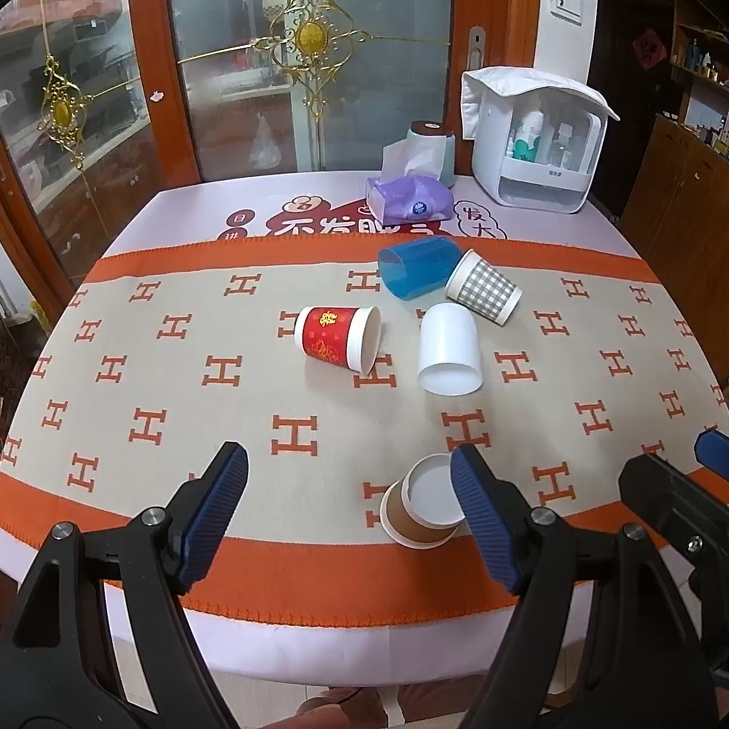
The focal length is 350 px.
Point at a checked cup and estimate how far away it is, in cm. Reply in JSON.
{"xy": [483, 289], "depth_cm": 40.1}
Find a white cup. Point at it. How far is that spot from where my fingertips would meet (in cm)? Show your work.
Where the fingertips would meet: pixel (350, 443), depth: about 13.1 cm
White cup: pixel (450, 351), depth: about 33.5 cm
Ahead = object depth - fingertip depth = 33.5 - 13.1 = 20.4 cm
Right of the fingertips: about 9.8 cm
Down from the fingertips: about -3.7 cm
Straight-line distance = sqrt(ahead^2 + right^2 + down^2) = sqrt(20.4^2 + 9.8^2 + (-3.7)^2) = 22.9 cm
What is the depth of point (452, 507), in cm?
21.9
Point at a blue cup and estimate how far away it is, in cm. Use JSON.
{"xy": [416, 270], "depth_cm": 42.7}
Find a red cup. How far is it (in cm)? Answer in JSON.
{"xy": [340, 337], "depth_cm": 34.8}
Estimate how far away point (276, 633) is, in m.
0.222
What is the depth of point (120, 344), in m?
0.420
